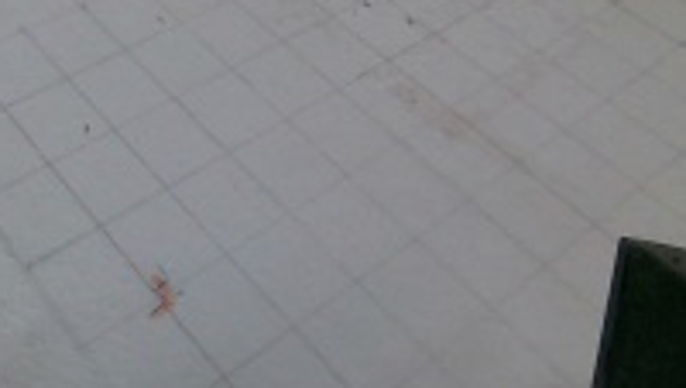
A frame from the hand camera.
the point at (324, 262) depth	7 inches
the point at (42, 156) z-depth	7 inches
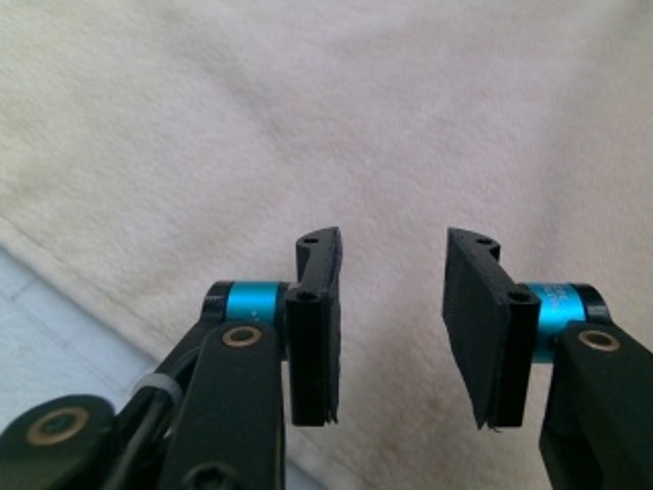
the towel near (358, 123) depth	7 inches
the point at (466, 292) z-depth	3 inches
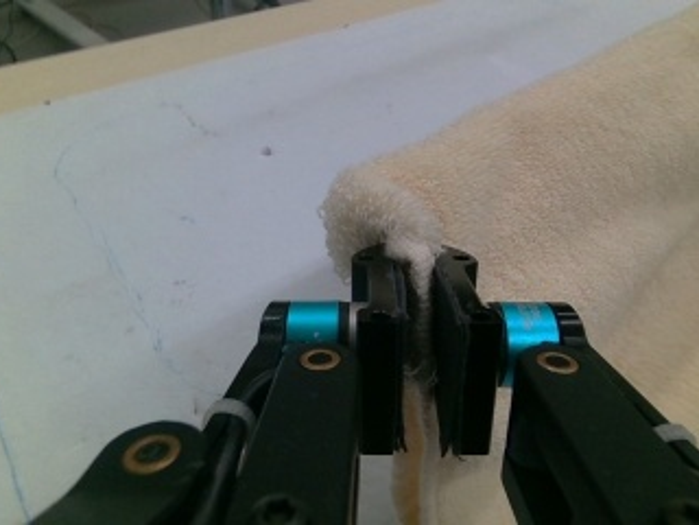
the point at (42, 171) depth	9 inches
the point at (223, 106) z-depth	11 inches
